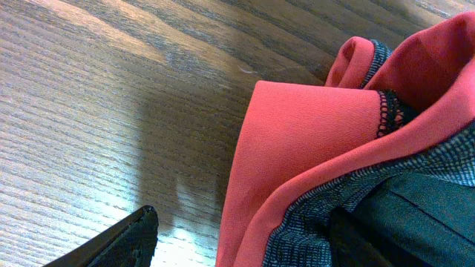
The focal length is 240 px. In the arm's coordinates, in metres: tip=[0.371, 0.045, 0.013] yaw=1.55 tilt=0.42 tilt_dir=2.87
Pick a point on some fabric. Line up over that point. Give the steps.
Fabric: pixel (304, 147)
Going straight down, the gripper lands at: (236, 219)
Offset right in the image ~ 0.020 m
Offset up in the image ~ 0.030 m
Image right, in the arm's axes = (cos(yaw), sin(yaw)) = (cos(1.55), sin(1.55)) = (0.021, 1.000)
Image up, in the arm's axes = (-sin(yaw), cos(yaw)) = (-1.000, 0.021)
Move = offset right * image right + offset up * image up = 0.020 * (0.021, 1.000) + 0.030 * (-1.000, 0.021) = (-0.030, 0.021) m
Target = tip + move = (0.371, 0.045) + (-0.030, 0.021) = (0.341, 0.066) m
Length of the move = sqrt((-0.030)**2 + 0.021**2) = 0.037 m
Lined up already (within 0.02 m)? 0.037 >= 0.02, so no
